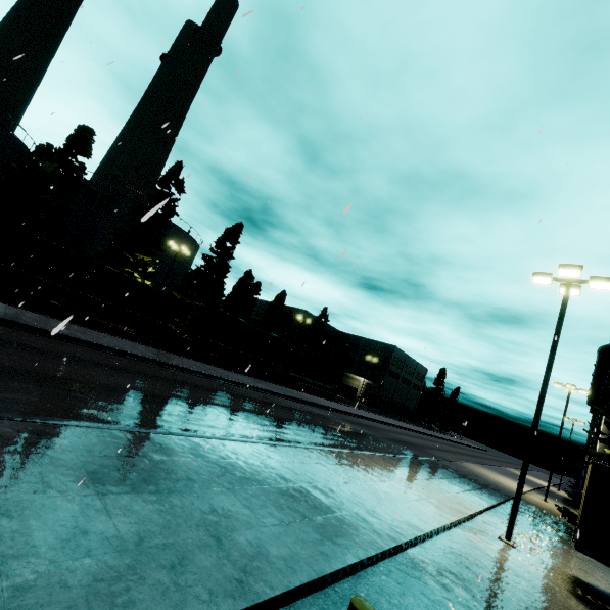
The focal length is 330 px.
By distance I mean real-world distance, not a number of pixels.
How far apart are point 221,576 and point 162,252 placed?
41410mm

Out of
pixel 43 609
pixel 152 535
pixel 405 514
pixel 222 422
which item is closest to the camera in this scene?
pixel 43 609

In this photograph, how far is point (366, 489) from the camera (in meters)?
10.3

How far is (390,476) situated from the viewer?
44.1 ft

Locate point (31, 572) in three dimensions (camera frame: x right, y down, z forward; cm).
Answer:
(-269, 263, 317)

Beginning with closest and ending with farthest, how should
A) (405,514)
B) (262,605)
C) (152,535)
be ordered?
(262,605), (152,535), (405,514)

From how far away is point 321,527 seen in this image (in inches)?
258

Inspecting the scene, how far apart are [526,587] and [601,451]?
88.5 ft

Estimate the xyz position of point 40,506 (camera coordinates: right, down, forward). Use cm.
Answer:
(-335, 255, 408)

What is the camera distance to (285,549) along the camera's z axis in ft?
17.4

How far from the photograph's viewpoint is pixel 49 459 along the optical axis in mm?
5160

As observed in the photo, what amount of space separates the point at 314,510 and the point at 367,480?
4.88m

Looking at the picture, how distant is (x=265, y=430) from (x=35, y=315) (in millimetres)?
15280

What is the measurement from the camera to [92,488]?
4.85m

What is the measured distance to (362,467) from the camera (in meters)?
13.1

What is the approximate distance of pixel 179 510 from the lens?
5.19 metres

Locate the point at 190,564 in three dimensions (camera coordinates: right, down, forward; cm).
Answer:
(-145, 329, 413)

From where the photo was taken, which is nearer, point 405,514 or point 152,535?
point 152,535

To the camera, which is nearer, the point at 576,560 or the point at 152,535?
the point at 152,535

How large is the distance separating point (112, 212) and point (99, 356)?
27.6 meters

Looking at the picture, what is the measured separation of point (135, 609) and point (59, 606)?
674mm

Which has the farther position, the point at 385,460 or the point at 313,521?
the point at 385,460

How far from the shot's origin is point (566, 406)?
29.1m
